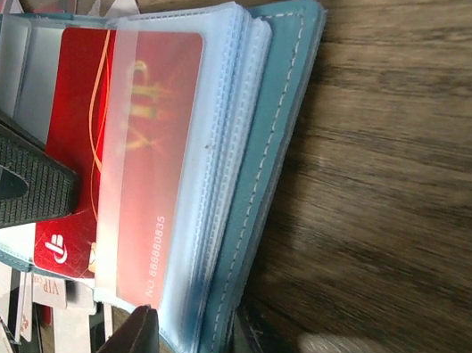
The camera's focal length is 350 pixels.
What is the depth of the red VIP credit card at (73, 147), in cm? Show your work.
True size: about 8.5 cm
Edges: (62, 275), (84, 29)
Size in pixels = sqrt((84 - 62)^2 + (275 - 29)^2) = 247 px
Depth = focal length * true size / size in pixels = 350 * 8.5 / 247 = 12.0 cm
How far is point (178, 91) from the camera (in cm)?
9.6
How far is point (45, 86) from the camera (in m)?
0.120
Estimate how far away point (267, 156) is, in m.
0.082
